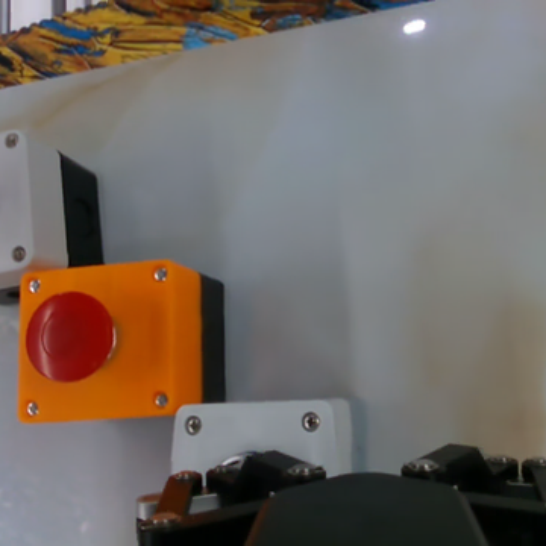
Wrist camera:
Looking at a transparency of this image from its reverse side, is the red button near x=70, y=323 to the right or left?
Right.

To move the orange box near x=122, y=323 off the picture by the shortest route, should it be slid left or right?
Left.

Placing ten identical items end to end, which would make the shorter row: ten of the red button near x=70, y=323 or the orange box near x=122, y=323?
The red button.

